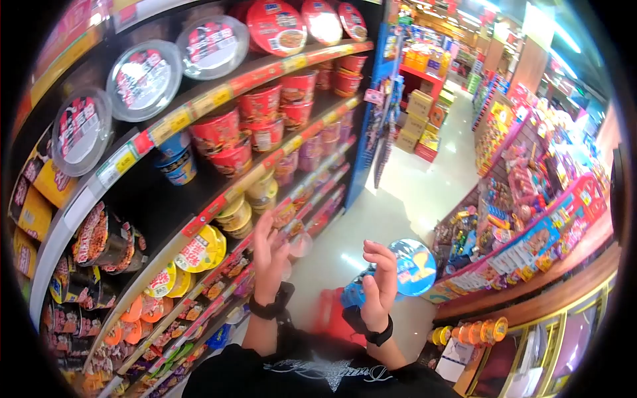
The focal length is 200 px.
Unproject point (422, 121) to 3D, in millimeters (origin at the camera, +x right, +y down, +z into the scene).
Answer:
(1161, -807, 1918)

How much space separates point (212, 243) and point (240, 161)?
0.771ft

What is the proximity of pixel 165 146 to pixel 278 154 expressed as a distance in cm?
34.6

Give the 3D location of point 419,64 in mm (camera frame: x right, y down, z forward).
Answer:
(1122, -1415, 1671)

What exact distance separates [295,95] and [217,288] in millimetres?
824

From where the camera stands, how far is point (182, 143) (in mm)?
441

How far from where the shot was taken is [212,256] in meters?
0.474

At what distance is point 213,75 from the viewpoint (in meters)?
0.297

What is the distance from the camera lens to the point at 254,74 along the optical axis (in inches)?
14.70

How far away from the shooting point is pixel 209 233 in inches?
19.14

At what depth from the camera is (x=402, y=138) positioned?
2.234m

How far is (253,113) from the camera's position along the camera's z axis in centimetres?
47.4

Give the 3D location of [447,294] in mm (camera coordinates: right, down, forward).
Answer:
(893, 680, 1053)

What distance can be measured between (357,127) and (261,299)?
100.6cm

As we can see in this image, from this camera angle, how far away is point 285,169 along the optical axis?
741 mm

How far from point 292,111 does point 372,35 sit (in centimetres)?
52.8

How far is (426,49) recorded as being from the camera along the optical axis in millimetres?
1622
